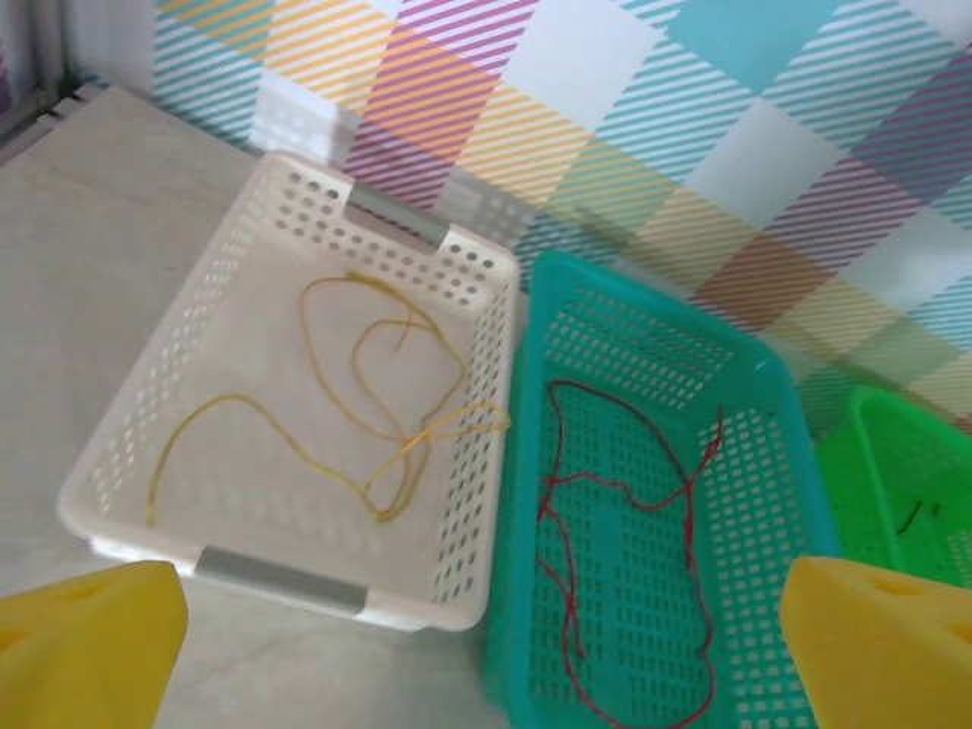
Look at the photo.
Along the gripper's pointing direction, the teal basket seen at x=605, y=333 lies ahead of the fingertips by 412mm.
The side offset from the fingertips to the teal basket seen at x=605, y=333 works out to 112mm to the right.
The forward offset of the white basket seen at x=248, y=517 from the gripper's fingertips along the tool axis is 218mm.
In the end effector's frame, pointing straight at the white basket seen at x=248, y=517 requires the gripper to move down.
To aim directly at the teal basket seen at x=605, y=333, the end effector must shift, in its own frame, down.
